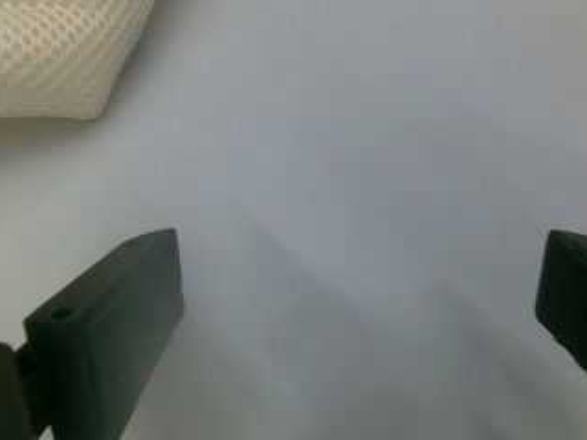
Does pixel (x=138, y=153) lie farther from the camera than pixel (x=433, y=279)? Yes.
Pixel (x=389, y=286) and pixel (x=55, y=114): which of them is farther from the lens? pixel (x=55, y=114)
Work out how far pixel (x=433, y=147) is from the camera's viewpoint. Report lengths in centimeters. 15.7
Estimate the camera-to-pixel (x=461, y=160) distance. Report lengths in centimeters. 15.4
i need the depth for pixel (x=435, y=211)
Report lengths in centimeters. 14.5
